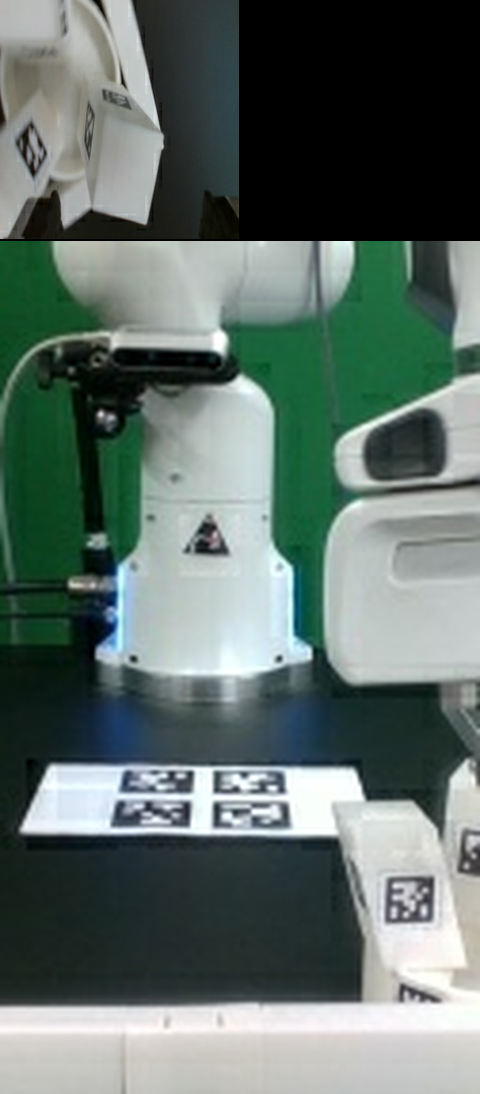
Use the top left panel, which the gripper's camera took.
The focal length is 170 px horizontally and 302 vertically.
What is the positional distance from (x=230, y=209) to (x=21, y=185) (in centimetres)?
11.7

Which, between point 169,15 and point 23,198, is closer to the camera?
point 23,198

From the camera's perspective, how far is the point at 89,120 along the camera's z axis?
12.7 centimetres

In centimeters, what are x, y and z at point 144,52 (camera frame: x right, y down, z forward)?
(2.5, -3.9, 18.2)

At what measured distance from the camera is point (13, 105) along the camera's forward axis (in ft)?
0.517

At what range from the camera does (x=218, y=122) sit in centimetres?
21.1

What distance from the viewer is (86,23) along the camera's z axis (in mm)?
160

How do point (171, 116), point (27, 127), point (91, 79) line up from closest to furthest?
point (27, 127) < point (91, 79) < point (171, 116)

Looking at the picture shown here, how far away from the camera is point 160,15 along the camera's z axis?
178 millimetres

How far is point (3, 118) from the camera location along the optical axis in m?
0.173

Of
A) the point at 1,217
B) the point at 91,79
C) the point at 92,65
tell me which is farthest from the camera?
the point at 92,65

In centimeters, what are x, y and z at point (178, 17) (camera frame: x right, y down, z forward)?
(6.2, -6.0, 18.1)

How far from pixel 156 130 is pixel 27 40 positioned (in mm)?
75

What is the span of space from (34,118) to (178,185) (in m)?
0.174

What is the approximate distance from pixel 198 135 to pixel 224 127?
0.036 metres

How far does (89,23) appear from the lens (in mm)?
160

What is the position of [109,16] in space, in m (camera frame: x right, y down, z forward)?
(-0.010, -0.049, 0.144)

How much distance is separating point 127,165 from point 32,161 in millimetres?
71

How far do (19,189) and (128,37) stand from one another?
0.105 meters

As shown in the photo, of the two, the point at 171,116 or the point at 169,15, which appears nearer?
the point at 169,15

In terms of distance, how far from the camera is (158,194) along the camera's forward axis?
0.219 meters

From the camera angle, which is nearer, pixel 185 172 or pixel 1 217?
pixel 1 217

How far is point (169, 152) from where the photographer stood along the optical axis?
20.9 centimetres
